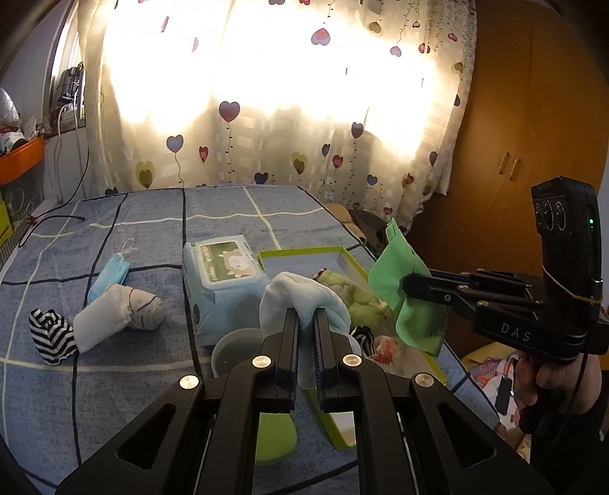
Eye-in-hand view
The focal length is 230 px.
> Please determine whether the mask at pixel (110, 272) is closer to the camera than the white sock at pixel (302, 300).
No.
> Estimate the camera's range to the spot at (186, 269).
27.6 centimeters.
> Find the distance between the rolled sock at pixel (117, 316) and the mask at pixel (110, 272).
10.0 centimeters.
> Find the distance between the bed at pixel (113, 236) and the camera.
33.4 centimeters.
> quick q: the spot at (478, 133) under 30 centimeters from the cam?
No.
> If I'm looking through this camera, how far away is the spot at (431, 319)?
15.9 centimeters.
